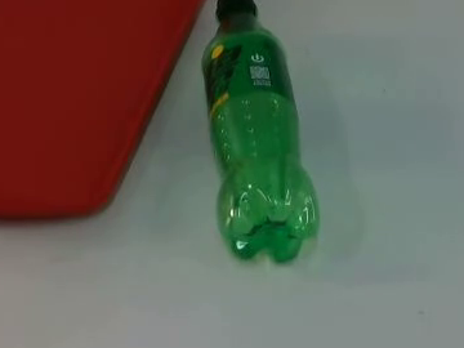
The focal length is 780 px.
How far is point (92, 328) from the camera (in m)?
0.458
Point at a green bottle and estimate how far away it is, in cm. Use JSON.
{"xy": [268, 208], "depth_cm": 45.7}
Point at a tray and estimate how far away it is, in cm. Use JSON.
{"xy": [36, 25], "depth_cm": 63.9}
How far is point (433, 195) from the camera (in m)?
0.522
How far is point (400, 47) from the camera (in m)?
0.623
